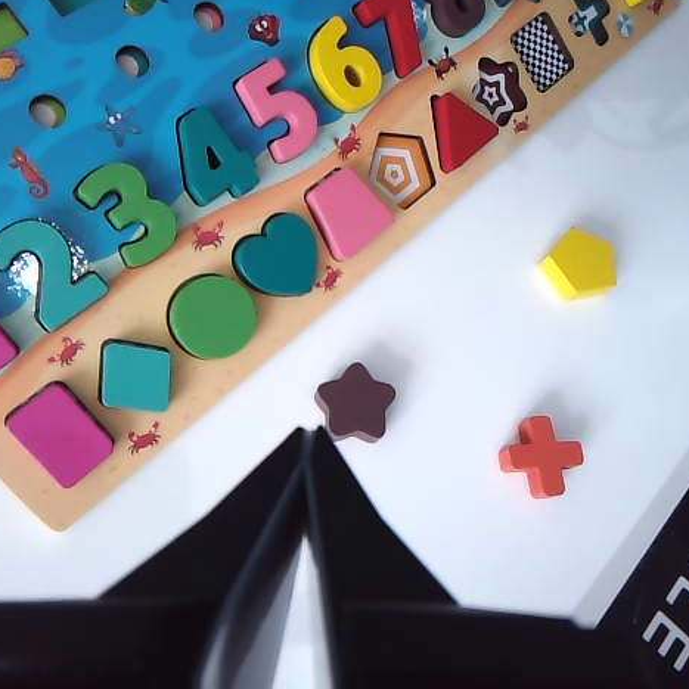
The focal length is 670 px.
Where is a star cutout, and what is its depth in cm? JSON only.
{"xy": [354, 402], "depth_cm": 27.4}
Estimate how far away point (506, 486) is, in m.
0.285
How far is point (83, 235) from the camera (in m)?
0.247
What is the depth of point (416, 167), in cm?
31.6
